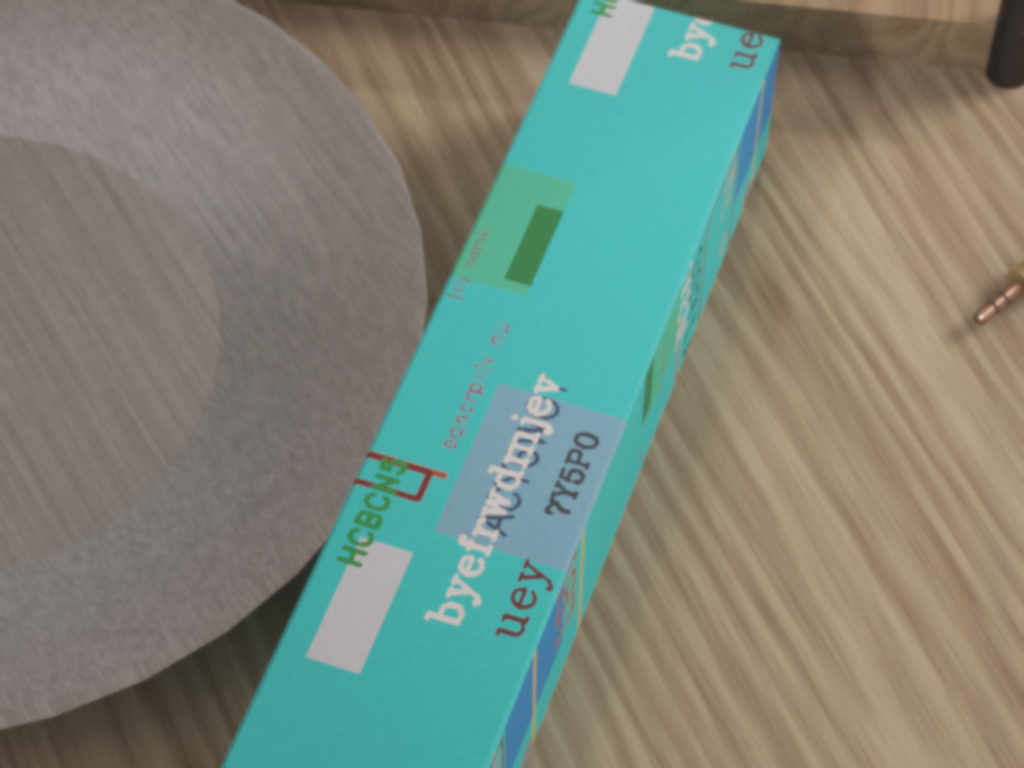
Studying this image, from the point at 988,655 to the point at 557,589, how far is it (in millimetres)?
95

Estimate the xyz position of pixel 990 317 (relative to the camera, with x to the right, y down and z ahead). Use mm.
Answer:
(104, -14, 558)

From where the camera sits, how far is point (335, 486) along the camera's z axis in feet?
1.689

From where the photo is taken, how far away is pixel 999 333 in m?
0.561

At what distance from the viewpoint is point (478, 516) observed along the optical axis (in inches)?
19.25

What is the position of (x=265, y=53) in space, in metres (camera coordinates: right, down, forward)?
(-0.056, -0.075, 0.583)

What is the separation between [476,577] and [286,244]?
0.370 ft

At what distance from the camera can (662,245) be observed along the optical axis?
527 millimetres

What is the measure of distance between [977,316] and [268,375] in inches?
6.04

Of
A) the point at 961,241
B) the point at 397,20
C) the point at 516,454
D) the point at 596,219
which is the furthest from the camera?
the point at 397,20

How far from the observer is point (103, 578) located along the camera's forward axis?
1.684ft

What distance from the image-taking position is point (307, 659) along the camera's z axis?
471 millimetres

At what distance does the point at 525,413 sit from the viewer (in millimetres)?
503

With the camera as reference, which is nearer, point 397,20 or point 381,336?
point 381,336

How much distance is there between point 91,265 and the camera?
0.566 m

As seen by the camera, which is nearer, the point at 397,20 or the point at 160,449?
the point at 160,449

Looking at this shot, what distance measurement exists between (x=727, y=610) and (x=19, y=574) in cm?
14.3

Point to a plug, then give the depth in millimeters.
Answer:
[1002,296], 560 millimeters
